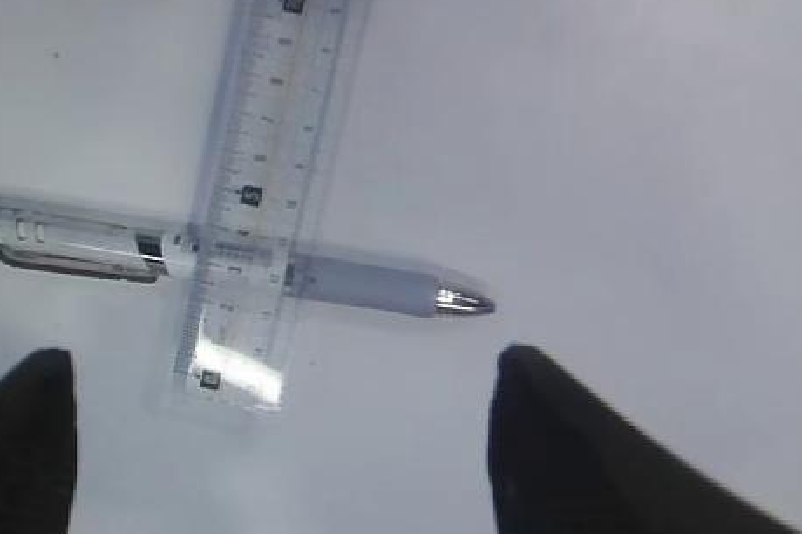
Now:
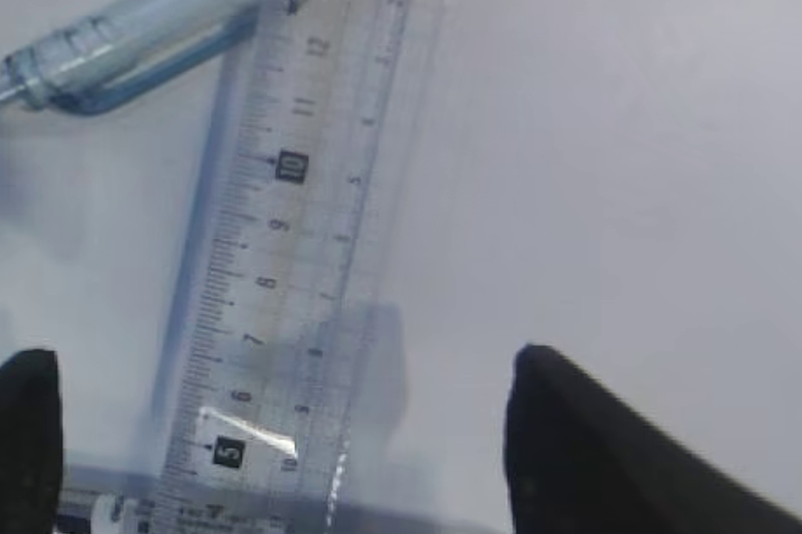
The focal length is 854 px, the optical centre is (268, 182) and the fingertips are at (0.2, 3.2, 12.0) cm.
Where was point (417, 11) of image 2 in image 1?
out of view
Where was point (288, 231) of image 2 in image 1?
[291, 45]
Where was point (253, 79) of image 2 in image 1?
out of view
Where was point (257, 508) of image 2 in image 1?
[270, 233]
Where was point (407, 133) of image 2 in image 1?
out of view
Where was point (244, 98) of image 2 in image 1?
out of view
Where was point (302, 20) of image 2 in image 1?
out of view
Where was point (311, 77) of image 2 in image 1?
out of view
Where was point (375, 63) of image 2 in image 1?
out of view
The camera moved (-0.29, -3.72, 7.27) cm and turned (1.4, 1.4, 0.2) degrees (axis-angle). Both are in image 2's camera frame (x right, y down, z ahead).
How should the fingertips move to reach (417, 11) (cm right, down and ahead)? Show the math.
In image 1: out of view, so can't triangulate
Estimated depth ≈ 14.1 cm
Right of the camera = (x - centre x) × depth / focal length = (417 - 268) × 14.1 / 854 = 2.5 cm
Down from the camera = (y - centre y) × depth / focal length = (11 - 182) × 14.1 / 854 = -2.8 cm
Offset = (right, down, depth) - fingertips = (2.5, -2.8, 14.1) - (0.2, 3.2, 12.0) = (2.3, -6.0, 2.1) cm
Between the fingers? no
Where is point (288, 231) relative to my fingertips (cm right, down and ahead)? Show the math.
In image 1: (291, 45)
Lens distortion: small
Without the rotation = (291, 45) rotated by (-1.4, -1.4, -0.2) degrees = (270, 66)
Shift in y = 66 - 231 = -165 px
Pixels from centre = 66 - 182 = -116 px
Depth = (focal length × move down - pixels from centre × move ahead) / shift = (854 × (-3.72) - (-116) × 7.27) / (-165) = (-3176.88 - (-843.32)) / (-165) = -2333.56 / (-165) = 14.1 cm
Right of the camera = (x - centre x) × depth / focal length = (288 - 268) × 14.1 / 854 = 0.3 cm
Down from the camera = (y - centre y) × depth / focal length = (231 - 182) × 14.1 / 854 = 0.8 cm
Offset = (right, down, depth) - fingertips = (0.3, 0.8, 14.1) - (0.2, 3.2, 12.0) = (0.1, -2.4, 2.1) cm
Between the fingers? no
